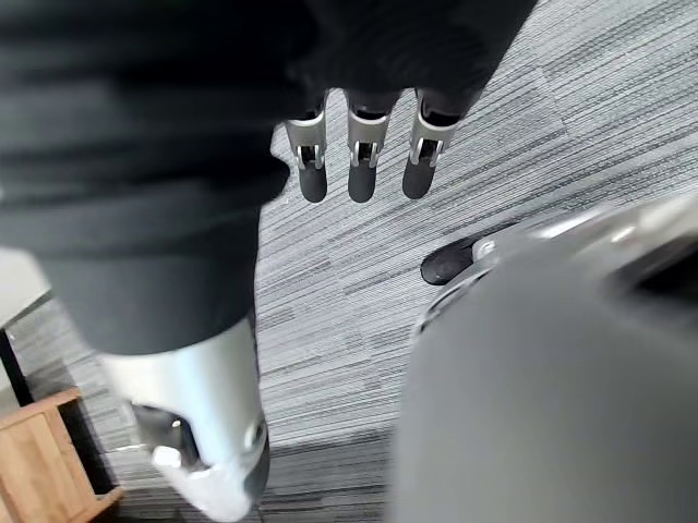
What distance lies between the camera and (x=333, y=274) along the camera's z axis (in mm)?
684

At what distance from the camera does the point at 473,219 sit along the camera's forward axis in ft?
1.844

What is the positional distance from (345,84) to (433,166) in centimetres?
9.5

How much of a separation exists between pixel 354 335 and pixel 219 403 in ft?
2.033

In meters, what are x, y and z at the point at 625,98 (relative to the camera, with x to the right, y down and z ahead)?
(0.409, -0.253, 0.466)

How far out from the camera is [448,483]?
0.306 ft

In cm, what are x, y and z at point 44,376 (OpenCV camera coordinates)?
(-100.7, 34.7, 110.9)

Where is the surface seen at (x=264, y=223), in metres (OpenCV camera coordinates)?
(-0.169, -0.113, 0.735)

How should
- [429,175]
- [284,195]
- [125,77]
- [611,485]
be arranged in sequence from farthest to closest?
1. [284,195]
2. [429,175]
3. [611,485]
4. [125,77]

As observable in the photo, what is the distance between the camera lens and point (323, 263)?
0.690 m

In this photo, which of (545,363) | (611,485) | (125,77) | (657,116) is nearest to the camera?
(125,77)

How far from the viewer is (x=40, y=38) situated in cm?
3.6

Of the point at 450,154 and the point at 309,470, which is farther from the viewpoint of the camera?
the point at 309,470

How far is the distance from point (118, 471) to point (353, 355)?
0.906 metres

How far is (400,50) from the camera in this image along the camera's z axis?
2.41 inches

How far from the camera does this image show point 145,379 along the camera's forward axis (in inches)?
2.55

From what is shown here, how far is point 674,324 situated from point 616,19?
23.61 inches

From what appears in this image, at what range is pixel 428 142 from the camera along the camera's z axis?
133 mm

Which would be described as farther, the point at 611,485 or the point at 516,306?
the point at 516,306

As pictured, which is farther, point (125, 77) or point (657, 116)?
point (657, 116)

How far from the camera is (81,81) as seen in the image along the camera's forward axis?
3.9cm

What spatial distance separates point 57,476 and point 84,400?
0.213 metres

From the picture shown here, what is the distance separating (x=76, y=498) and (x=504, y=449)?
1353 millimetres
